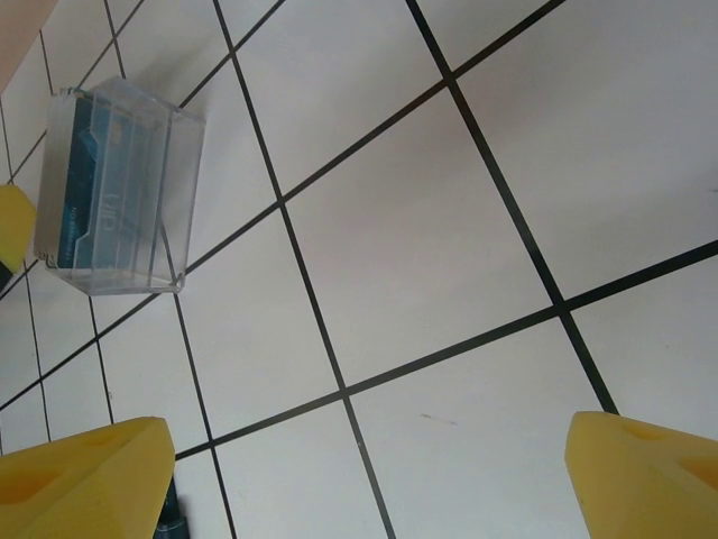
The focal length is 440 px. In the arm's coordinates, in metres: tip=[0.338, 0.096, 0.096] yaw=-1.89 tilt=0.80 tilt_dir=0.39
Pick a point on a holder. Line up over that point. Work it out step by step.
Holder: at (118, 190)
Spot straight below the gripper: (497, 386)
Gap right in the picture ≈ -0.169 m
Gap up in the picture ≈ 0.094 m
Picture right, in the arm's axes = (cos(yaw), sin(yaw)) = (cos(-1.89), sin(-1.89)) = (-0.314, -0.949)
Picture up, in the arm's axes = (-sin(yaw), cos(yaw)) = (0.949, -0.314)
Move = gap right × picture right + gap up × picture up = -0.169 × (-0.314, -0.949) + 0.094 × (0.949, -0.314) = (0.142, 0.131) m
Target = tip + move = (0.338, 0.096) + (0.142, 0.131) = (0.480, 0.227) m
Distance to move = √(0.142² + 0.131²) = 0.193 m
Lined up before moving (within 0.02 m)? 0.193 ≥ 0.02, so no
